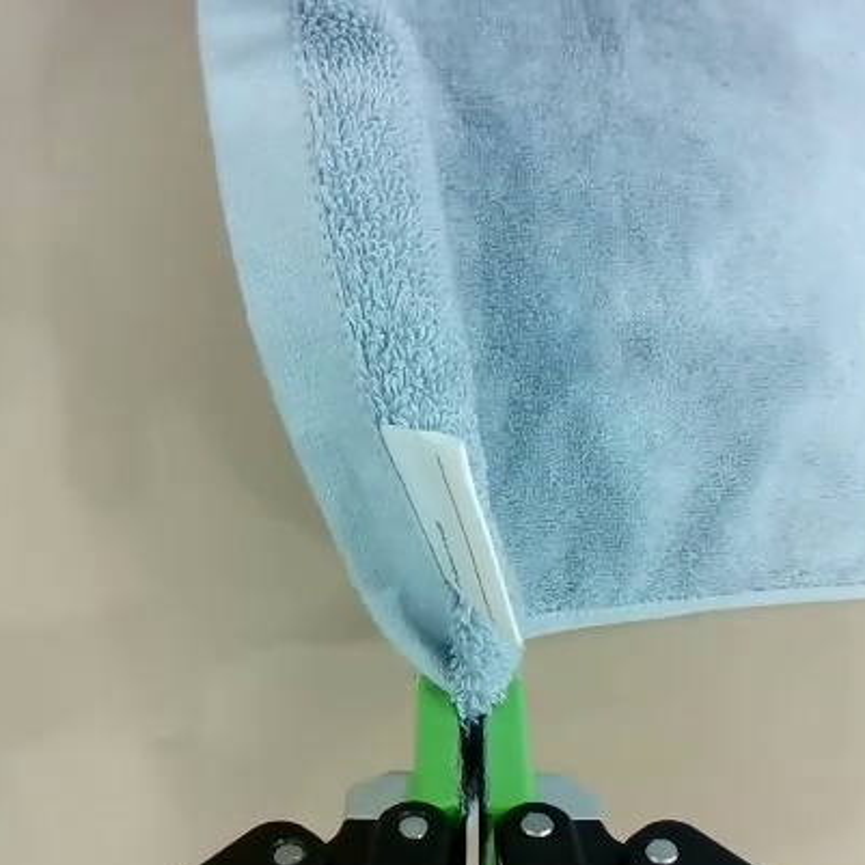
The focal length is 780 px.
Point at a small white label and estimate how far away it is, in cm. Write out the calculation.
Position in the image: (428, 458)
Endpoints: (419, 432), (506, 634)
Size in pixels = sqrt((506 - 419)**2 + (634 - 432)**2) = 220 px
Actual size ~ 3.7 cm
Depth = focal length * actual size / size in pixels = 780 * 3.7 / 220 = 13.1 cm
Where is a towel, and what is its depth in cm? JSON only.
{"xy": [624, 285], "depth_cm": 22.4}
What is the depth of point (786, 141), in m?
0.212
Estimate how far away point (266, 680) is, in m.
0.257
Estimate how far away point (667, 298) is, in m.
0.227
